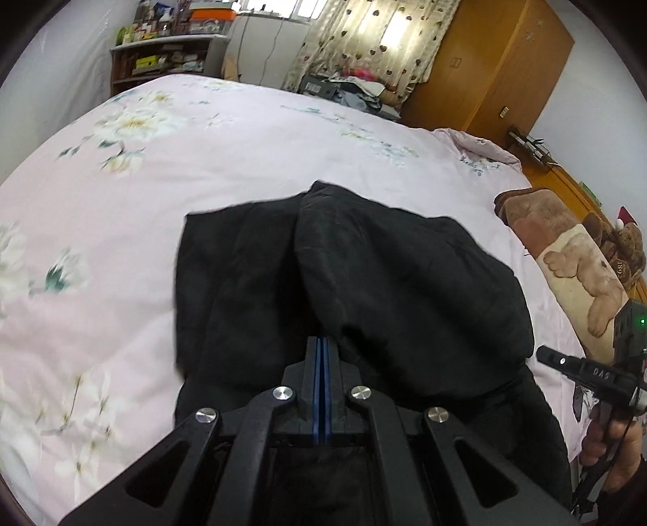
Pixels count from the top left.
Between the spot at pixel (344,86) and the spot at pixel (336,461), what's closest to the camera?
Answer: The spot at pixel (336,461)
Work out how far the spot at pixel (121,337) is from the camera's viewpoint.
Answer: 16.3 cm
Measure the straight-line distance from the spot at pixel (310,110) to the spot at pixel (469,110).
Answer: 105.7 cm
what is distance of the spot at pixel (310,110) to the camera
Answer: 69.4 cm
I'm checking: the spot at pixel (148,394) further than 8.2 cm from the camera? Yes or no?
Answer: Yes
